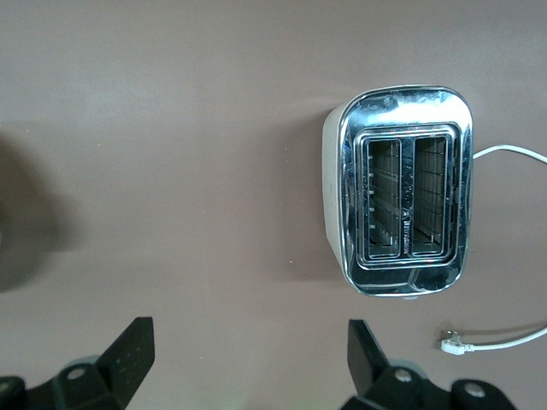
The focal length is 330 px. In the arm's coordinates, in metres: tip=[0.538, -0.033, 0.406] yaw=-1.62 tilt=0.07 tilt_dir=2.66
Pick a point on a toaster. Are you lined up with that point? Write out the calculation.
Toaster: pixel (402, 187)
Where the gripper would land: (273, 199)
Offset right in the picture: about 0.152 m
Offset up in the picture: about 0.041 m
Picture right, in the arm's axes = (cos(yaw), sin(yaw)) = (cos(-1.62), sin(-1.62)) = (-0.049, -0.999)
Picture up, in the arm's axes = (-sin(yaw), cos(yaw)) = (0.999, -0.049)
Move = offset right * picture right + offset up * picture up = 0.152 * (-0.049, -0.999) + 0.041 * (0.999, -0.049) = (0.034, -0.154) m
New position = tip + move = (0.538, -0.033) + (0.034, -0.154) = (0.572, -0.187) m
Distance to move = sqrt(0.034^2 + (-0.154)^2) = 0.158 m
Lined up (within 0.02 m)? 0.158 >= 0.02, so no
